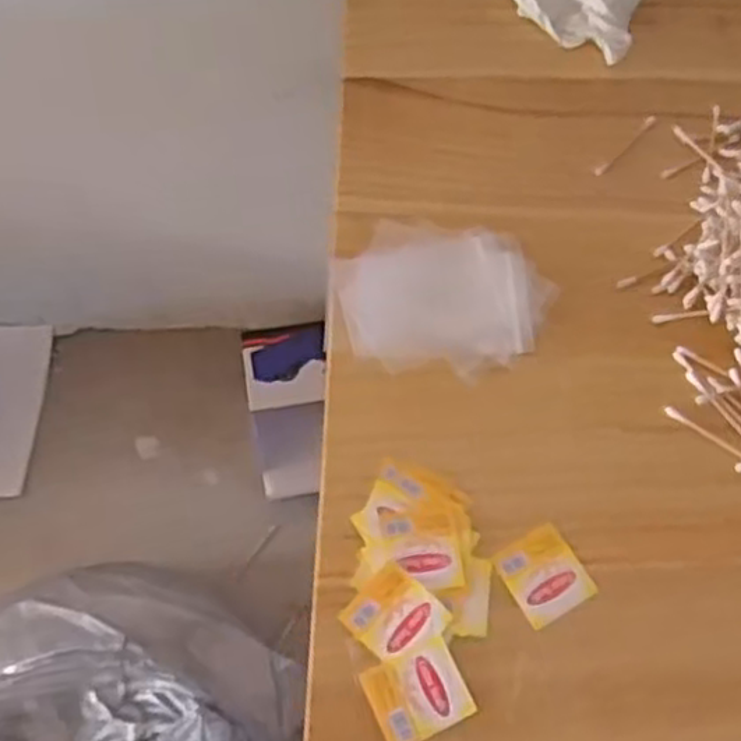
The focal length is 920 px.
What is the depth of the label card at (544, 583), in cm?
48.9
